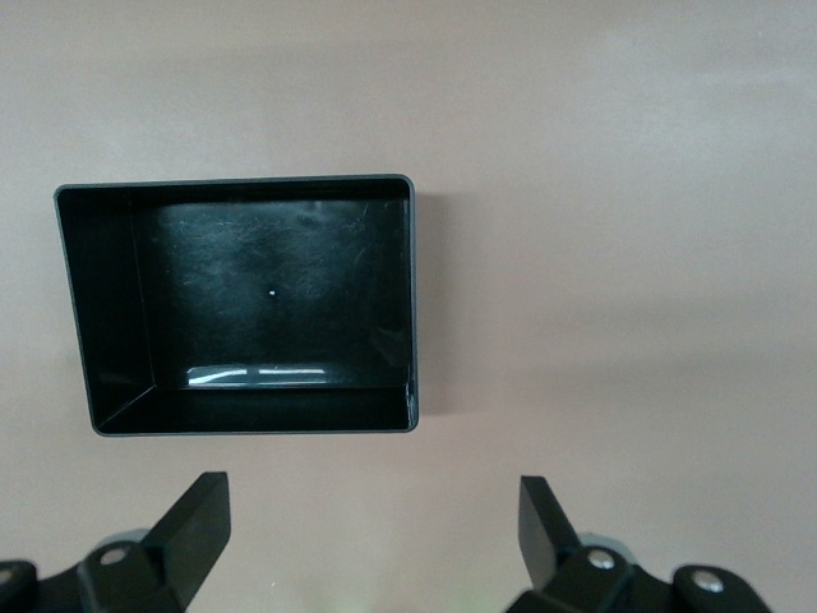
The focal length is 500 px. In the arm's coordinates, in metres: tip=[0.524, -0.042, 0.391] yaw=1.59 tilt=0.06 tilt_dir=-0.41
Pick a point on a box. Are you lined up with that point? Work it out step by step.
Box: pixel (243, 305)
Going straight down, the gripper lands at: (407, 302)
Error right in the picture: about -0.185 m
Error up in the picture: about -0.002 m
Picture right, in the arm's axes = (cos(yaw), sin(yaw)) = (cos(1.59), sin(1.59)) = (-0.019, 1.000)
Picture up, in the arm's axes = (-sin(yaw), cos(yaw)) = (-1.000, -0.019)
Move = error right * picture right + error up * picture up = -0.185 * (-0.019, 1.000) + (-0.002) * (-1.000, -0.019) = (0.006, -0.185) m
New position = tip + move = (0.524, -0.042) + (0.006, -0.185) = (0.530, -0.227) m
Distance to move = sqrt(0.006^2 + (-0.185)^2) = 0.185 m
Lined up (within 0.02 m)? 0.185 >= 0.02, so no
